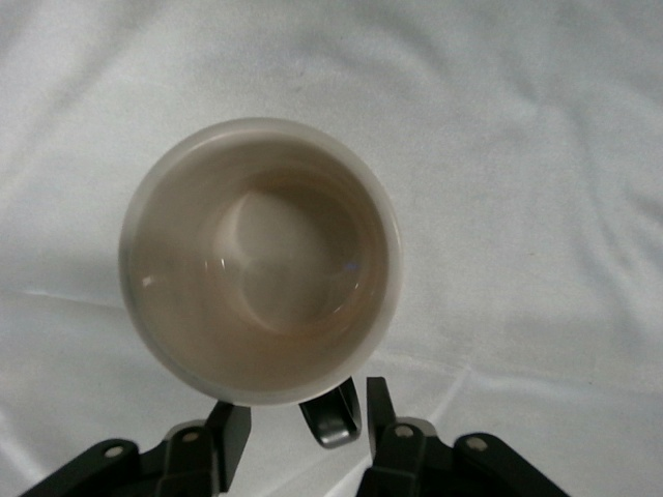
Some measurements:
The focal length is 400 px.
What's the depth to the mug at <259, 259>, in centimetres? The camera is 20.3 centimetres from the mug at <259, 259>.
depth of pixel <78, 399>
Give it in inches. About 10.3 inches.
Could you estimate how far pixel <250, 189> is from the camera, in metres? The camera is 0.191 metres from pixel <250, 189>.
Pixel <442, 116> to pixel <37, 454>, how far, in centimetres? Straight line: 34.5 centimetres.
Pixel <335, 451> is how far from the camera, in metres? The depth is 0.264 metres.
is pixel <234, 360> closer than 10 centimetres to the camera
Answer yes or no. no
